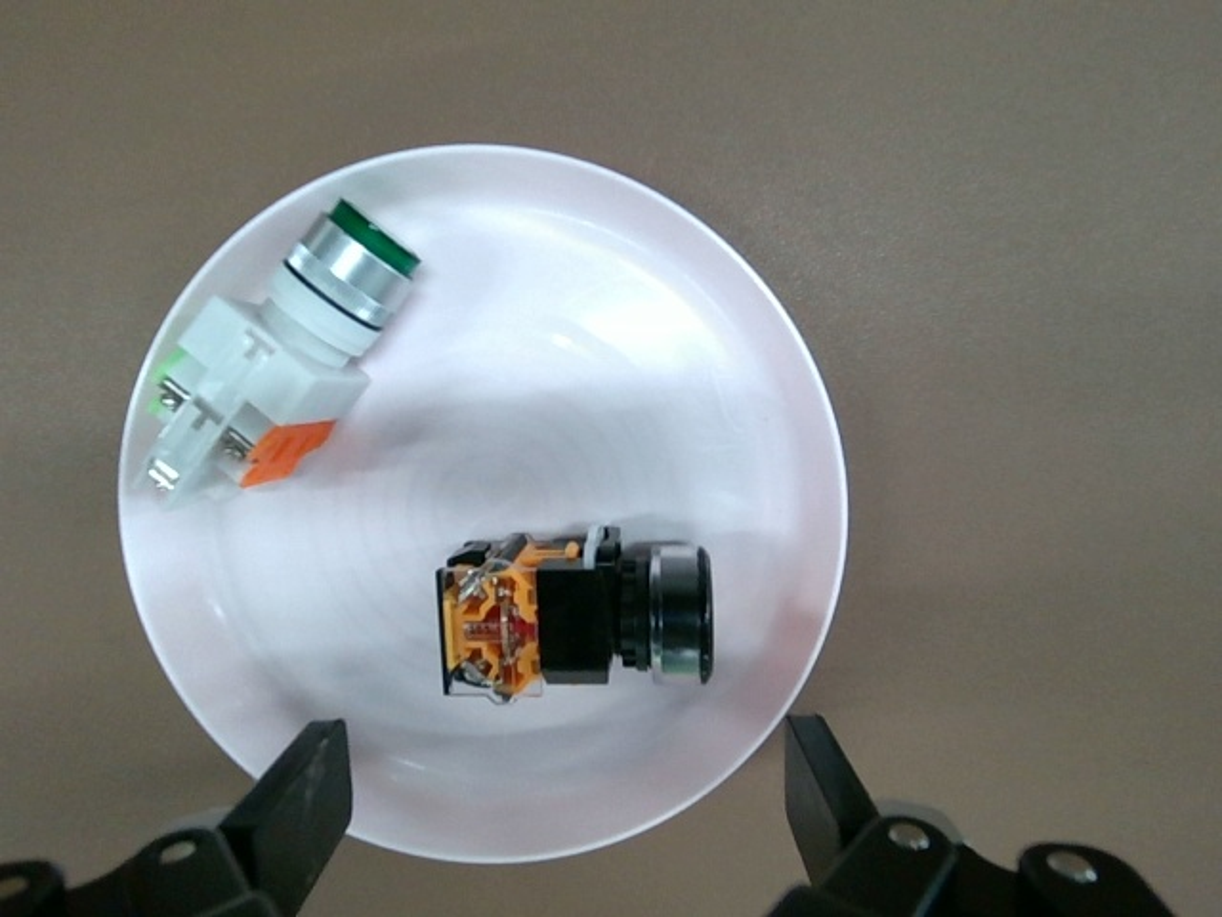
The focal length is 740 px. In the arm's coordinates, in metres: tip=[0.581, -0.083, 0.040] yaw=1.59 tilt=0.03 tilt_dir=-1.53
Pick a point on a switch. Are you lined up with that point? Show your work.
Switch: at (571, 618)
Spot straight below the gripper: (573, 690)
Gap right in the image ≈ 0.000 m
Gap up in the image ≈ 0.020 m
Image right, in the arm's axes = (cos(yaw), sin(yaw)) = (cos(1.59), sin(1.59)) = (-0.019, 1.000)
Image up, in the arm's axes = (-sin(yaw), cos(yaw)) = (-1.000, -0.019)
Move = gap right · image right + gap up · image up = 0.000 · (-0.019, 1.000) + 0.020 · (-1.000, -0.019) = (-0.020, 0.000) m
Target = tip + move = (0.581, -0.083) + (-0.020, 0.000) = (0.561, -0.083) m
Distance to move = √((-0.020)² + 0.000²) = 0.02000 m
Lined up (within 0.02 m)? 0.02000 ≥ 0.02, so no
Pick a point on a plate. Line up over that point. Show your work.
Plate: at (571, 384)
Spot straight below the gripper: (573, 690)
Gap right in the image ≈ -0.001 m
Gap up in the image ≈ 0.076 m
Image right, in the arm's axes = (cos(yaw), sin(yaw)) = (cos(1.59), sin(1.59)) = (-0.019, 1.000)
Image up, in the arm's axes = (-sin(yaw), cos(yaw)) = (-1.000, -0.019)
Move = gap right · image right + gap up · image up = -0.001 · (-0.019, 1.000) + 0.076 · (-1.000, -0.019) = (-0.076, -0.002) m
Target = tip + move = (0.581, -0.083) + (-0.076, -0.002) = (0.505, -0.085) m
Distance to move = √((-0.076)² + (-0.002)²) = 0.076 m
Already lined up (within 0.02 m)? 0.076 ≥ 0.02, so no
